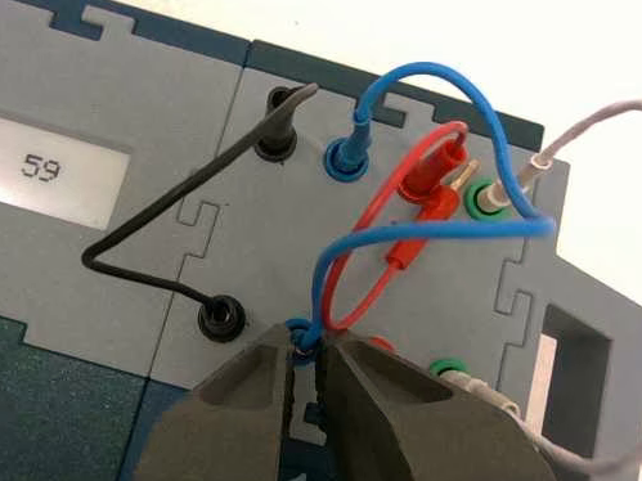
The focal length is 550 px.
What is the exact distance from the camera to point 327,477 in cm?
15.6

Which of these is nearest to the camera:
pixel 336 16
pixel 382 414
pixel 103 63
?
pixel 382 414

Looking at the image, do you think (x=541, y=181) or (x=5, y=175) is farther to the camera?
(x=541, y=181)

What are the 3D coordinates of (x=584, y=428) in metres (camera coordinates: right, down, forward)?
(0.081, 0.058, 0.176)

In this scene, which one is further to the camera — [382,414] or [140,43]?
[140,43]

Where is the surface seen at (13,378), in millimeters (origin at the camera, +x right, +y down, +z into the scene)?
(-87, 39, 146)

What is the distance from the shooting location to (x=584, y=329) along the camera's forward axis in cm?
17.9

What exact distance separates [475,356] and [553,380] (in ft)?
0.123

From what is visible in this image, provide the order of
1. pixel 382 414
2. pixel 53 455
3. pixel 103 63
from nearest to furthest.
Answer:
1. pixel 382 414
2. pixel 53 455
3. pixel 103 63

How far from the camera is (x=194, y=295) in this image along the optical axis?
15.7 cm

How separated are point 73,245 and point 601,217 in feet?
0.770

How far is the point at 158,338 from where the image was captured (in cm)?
15.5

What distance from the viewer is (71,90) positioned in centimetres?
16.3

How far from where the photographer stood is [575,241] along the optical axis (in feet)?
0.873

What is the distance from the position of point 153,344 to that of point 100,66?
0.289 feet

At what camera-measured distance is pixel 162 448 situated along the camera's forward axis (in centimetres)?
7.3

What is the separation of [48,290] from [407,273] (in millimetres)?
107

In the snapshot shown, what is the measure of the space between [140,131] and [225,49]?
0.127ft

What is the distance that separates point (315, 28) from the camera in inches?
10.81

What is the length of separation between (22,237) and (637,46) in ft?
1.003

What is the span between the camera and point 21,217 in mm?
155

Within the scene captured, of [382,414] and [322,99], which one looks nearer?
[382,414]

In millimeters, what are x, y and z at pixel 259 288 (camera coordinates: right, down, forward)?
(-19, 14, 162)
